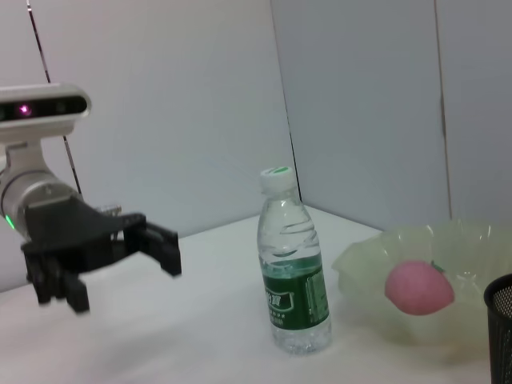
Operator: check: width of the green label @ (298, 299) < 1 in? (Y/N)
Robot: N
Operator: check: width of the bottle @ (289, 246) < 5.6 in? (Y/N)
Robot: Y
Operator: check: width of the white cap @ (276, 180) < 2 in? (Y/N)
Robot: Y
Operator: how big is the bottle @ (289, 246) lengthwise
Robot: About 7.2 in
